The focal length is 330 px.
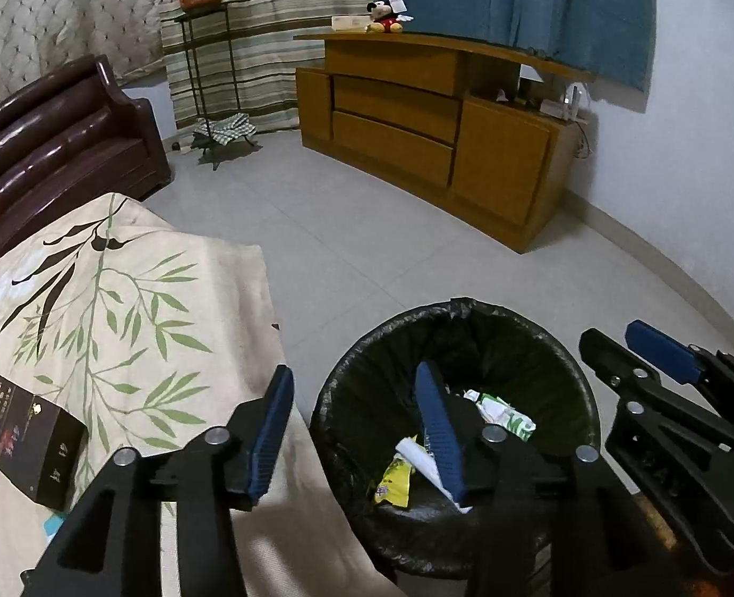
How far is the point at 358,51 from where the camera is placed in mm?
1038

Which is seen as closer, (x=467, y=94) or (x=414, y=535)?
(x=414, y=535)

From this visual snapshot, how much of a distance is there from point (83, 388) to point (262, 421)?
0.14 meters

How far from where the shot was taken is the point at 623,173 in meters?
1.03

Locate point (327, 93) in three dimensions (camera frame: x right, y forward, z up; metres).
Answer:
(-0.182, 1.337, 0.984)

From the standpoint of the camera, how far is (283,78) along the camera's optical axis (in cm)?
168.0

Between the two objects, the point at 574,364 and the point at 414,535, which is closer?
the point at 414,535

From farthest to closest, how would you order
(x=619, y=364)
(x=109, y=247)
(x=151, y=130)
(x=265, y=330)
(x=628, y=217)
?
(x=151, y=130) > (x=628, y=217) > (x=109, y=247) > (x=265, y=330) > (x=619, y=364)

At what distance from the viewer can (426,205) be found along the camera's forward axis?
52.20 inches

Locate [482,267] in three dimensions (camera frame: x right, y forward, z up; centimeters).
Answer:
(40.2, 108.2, 10.7)

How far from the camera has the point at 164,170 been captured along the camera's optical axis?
147.1cm

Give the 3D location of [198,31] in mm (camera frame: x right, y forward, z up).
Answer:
(-961, 1220, 1551)

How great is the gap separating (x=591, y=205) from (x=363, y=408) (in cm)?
152.6

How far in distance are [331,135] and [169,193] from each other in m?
0.93

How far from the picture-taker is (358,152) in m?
1.46

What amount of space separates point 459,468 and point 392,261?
104.4 centimetres

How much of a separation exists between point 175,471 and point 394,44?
4.230 feet

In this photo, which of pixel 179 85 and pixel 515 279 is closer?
pixel 515 279

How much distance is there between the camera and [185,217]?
4.290 feet

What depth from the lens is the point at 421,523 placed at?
0.750ft

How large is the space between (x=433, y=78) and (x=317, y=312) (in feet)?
2.87

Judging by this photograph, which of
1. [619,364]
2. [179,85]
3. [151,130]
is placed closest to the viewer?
[619,364]

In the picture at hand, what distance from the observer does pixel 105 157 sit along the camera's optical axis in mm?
1146
